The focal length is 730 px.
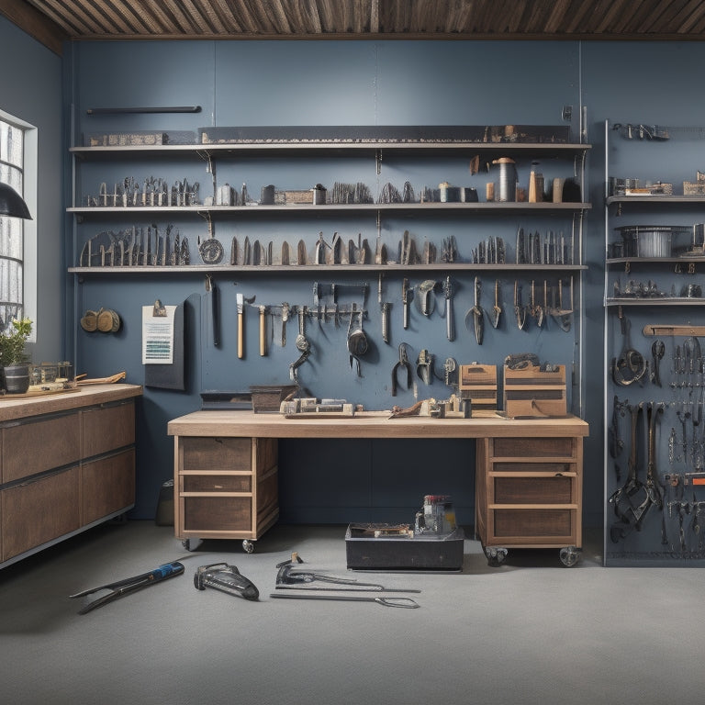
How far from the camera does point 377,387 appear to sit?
537cm

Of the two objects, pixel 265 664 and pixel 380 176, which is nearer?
pixel 265 664

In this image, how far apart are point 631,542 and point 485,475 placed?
3.48 ft

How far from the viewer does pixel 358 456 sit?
539 centimetres

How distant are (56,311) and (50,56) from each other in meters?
1.85

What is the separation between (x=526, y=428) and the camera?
4449 mm

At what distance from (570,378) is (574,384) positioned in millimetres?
47

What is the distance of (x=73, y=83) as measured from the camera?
17.8 feet

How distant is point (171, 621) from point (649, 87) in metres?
4.73

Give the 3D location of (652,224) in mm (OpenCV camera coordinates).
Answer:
(2060, -880, 5008)

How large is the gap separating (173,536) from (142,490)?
0.63 meters

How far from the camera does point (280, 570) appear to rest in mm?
4113

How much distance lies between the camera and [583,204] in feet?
16.4

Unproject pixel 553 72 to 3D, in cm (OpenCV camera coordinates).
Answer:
(146, -203, 529)

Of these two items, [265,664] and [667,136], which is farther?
[667,136]

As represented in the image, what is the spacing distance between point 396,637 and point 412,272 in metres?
2.76

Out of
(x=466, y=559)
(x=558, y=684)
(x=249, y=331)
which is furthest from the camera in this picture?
(x=249, y=331)

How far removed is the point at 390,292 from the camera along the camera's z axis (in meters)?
5.35

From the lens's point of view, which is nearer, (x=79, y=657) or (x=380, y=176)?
(x=79, y=657)

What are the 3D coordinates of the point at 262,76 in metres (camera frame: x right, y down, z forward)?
(-0.66, -2.03, 5.36)

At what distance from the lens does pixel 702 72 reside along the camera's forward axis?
17.2ft

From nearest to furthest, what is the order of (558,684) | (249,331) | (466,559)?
(558,684), (466,559), (249,331)

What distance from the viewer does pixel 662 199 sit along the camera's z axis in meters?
4.76
